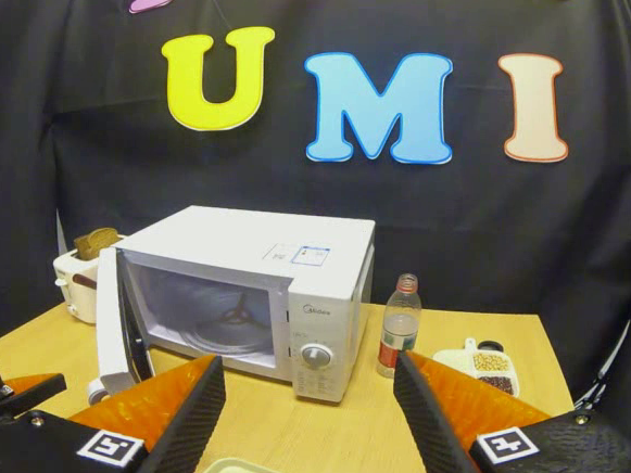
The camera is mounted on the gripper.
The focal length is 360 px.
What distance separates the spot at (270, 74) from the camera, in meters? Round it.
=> 0.78 meters
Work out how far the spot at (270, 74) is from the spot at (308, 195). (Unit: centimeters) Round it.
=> 37 centimeters
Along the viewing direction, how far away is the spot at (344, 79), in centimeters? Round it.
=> 74 centimeters
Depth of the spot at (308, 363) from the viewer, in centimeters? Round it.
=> 45 centimeters
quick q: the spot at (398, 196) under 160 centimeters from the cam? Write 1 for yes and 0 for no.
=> 1
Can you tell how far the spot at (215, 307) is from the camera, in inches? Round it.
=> 26 inches
